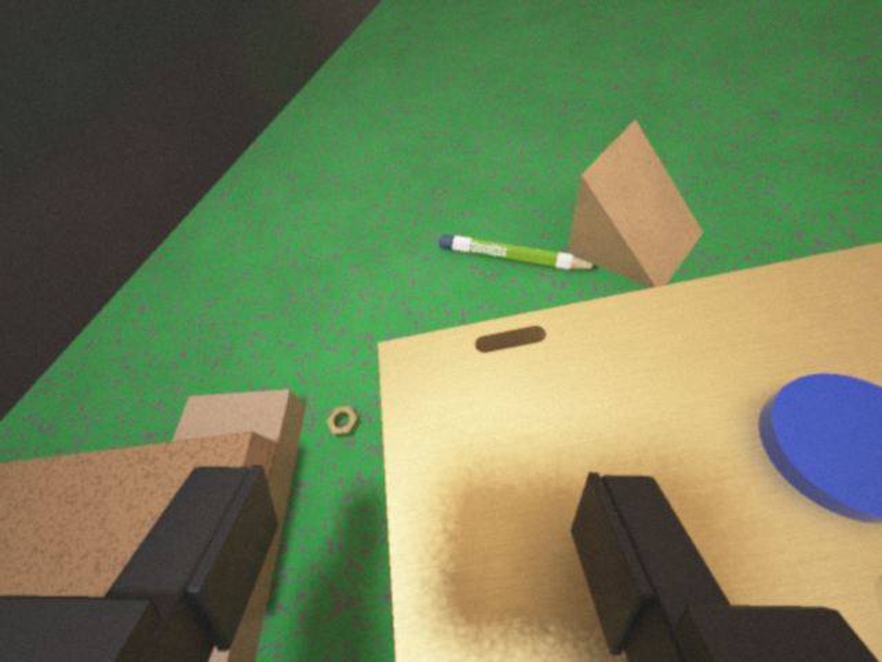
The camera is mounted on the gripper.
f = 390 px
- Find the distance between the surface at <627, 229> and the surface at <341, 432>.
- Around 17 cm
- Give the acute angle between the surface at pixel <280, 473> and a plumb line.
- Around 0°
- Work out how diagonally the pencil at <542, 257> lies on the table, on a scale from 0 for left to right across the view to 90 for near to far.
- Around 21°
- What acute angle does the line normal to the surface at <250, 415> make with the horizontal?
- Around 90°
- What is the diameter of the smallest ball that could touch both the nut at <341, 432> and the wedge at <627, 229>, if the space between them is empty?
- Around 15 cm
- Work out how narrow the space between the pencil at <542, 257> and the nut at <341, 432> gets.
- Around 11 cm
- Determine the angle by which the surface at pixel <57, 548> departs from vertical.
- Around 81°
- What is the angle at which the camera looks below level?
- Around 56°
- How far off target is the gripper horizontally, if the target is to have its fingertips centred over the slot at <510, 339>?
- Around 7 cm
